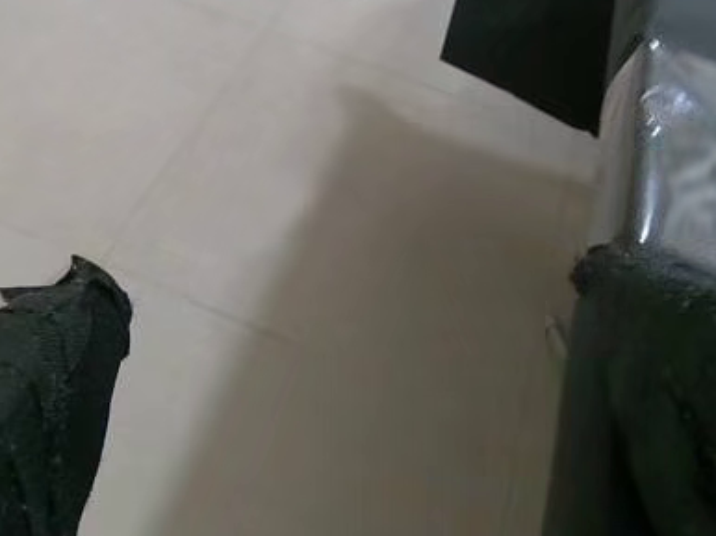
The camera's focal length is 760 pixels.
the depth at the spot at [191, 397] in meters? 0.848 meters.
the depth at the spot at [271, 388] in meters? 0.871 meters.
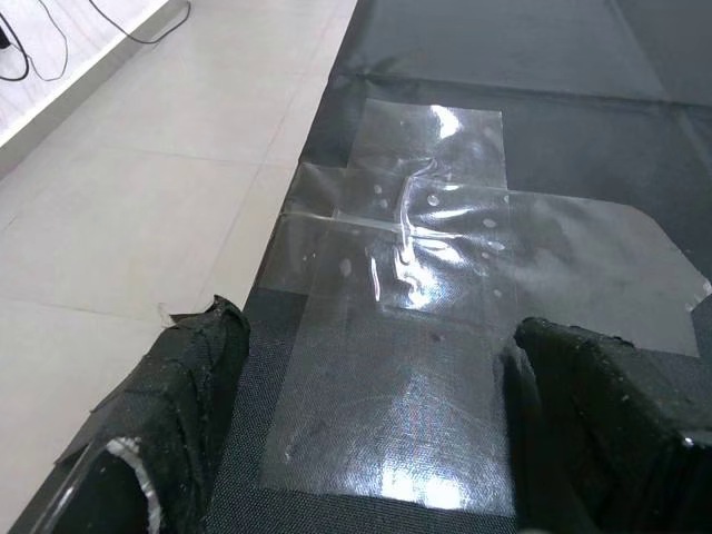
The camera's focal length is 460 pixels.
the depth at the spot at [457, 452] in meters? 0.101 meters.
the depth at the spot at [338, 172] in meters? 0.175 meters.
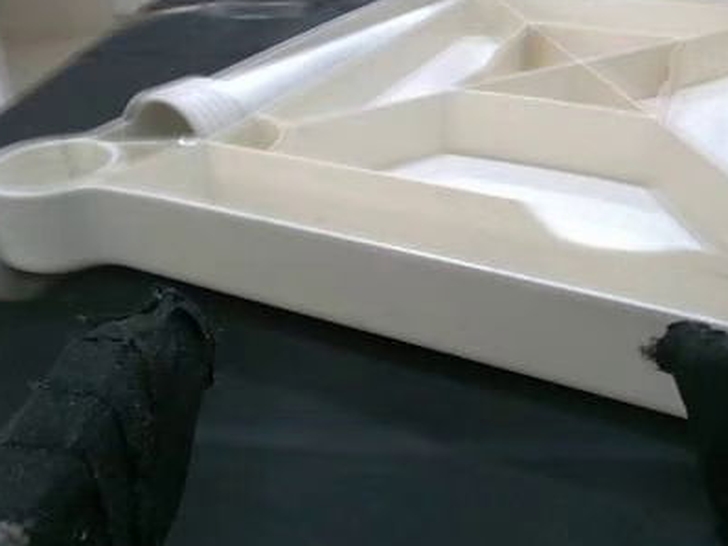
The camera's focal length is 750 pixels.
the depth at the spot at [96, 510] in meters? 0.069 meters.
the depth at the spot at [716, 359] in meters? 0.089 meters.
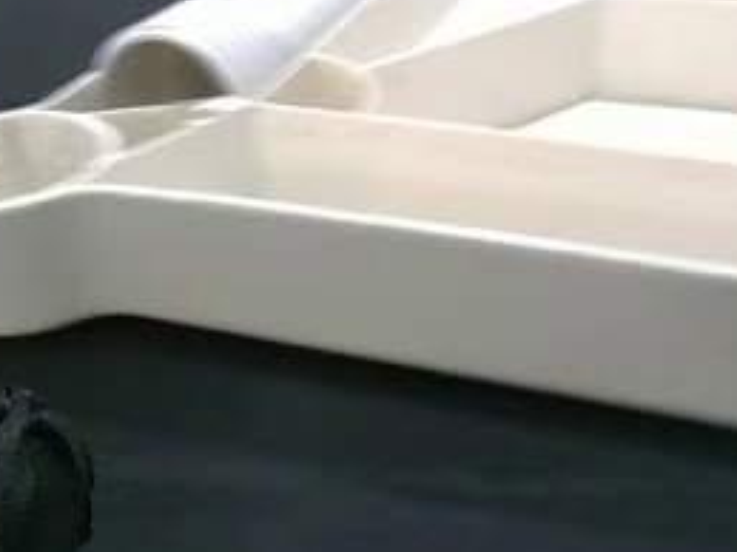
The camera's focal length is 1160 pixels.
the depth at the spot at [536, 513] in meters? 0.214 meters.
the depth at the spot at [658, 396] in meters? 0.231 meters.
